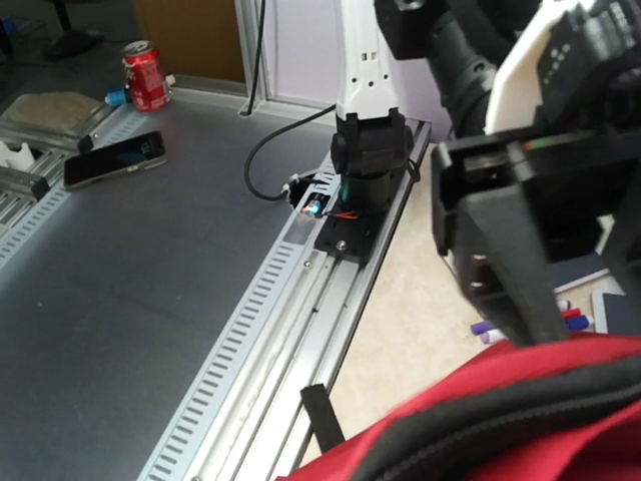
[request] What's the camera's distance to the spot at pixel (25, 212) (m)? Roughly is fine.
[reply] 0.70 m.
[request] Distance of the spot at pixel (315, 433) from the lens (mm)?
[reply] 461 mm.
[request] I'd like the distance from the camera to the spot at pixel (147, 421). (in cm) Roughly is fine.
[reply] 47 cm.
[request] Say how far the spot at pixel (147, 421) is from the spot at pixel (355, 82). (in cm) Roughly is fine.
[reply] 40 cm.
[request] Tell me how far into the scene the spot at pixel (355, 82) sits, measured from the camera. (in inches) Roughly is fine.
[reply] 21 in.
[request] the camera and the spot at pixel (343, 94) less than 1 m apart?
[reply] Yes.
